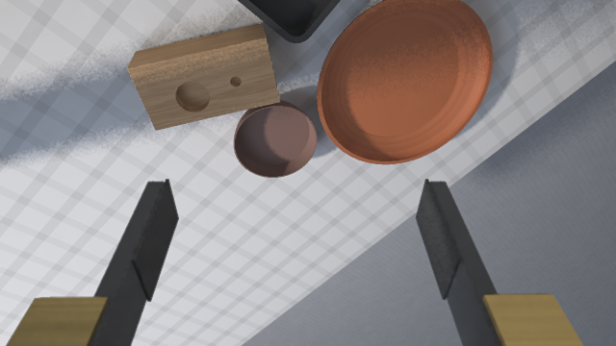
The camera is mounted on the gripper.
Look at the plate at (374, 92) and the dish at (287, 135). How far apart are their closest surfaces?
About 0.008 metres.
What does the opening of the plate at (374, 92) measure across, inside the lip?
About 0.168 metres.
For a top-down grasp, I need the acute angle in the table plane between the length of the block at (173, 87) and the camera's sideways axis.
About 9°.
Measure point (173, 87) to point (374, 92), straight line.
About 0.193 metres.
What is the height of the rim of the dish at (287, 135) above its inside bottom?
About 0.018 metres.
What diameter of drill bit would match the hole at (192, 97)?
About 0.027 metres.
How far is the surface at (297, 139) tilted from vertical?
About 90°.
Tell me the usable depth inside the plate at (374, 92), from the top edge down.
About 0.016 metres.
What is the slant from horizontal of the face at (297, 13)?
About 0°.
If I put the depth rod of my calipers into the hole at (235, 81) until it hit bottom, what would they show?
About 0.005 metres.
